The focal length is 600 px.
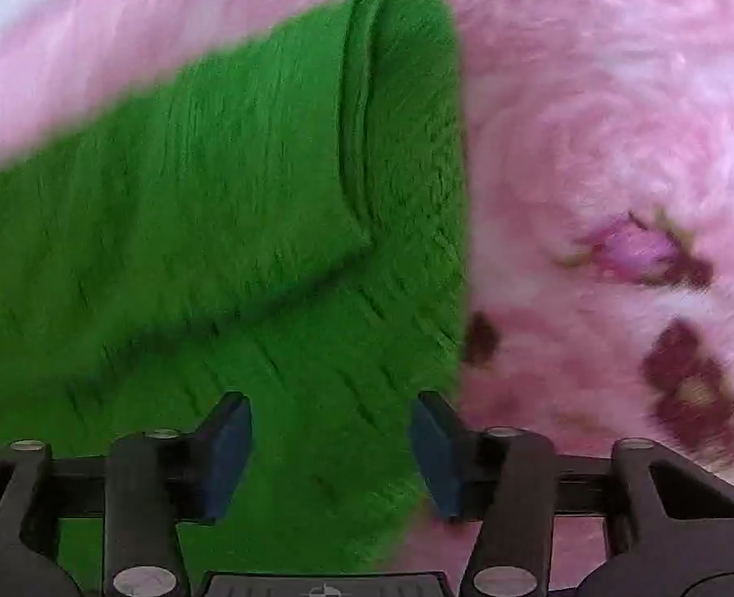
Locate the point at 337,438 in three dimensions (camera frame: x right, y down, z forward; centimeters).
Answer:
(-1.0, 4.8, 20.5)

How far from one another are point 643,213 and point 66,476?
0.217m

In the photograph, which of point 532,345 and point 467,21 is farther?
point 467,21

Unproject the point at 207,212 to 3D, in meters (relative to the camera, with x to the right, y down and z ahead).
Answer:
(-0.074, -0.040, 0.277)

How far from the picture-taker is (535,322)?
0.218 metres

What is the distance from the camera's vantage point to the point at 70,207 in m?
0.326

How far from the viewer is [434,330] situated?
219 mm

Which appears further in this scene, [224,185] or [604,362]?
[224,185]

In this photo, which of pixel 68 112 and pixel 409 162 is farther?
pixel 68 112

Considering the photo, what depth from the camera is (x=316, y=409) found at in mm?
213

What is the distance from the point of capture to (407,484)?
191 mm

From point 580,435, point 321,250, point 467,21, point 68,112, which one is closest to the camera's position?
point 580,435

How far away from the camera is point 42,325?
0.946 ft

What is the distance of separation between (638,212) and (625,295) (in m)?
0.038

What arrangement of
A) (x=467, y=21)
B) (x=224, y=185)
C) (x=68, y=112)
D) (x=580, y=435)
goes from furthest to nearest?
1. (x=68, y=112)
2. (x=467, y=21)
3. (x=224, y=185)
4. (x=580, y=435)

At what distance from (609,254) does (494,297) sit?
47 millimetres

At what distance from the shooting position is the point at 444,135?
268 mm

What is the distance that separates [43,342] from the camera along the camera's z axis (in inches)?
11.03

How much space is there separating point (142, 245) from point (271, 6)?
0.280m

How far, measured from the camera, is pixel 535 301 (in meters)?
0.222

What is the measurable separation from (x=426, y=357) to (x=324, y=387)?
37 mm

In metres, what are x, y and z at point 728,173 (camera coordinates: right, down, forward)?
(0.149, -0.048, 0.214)

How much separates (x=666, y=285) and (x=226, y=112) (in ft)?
0.753
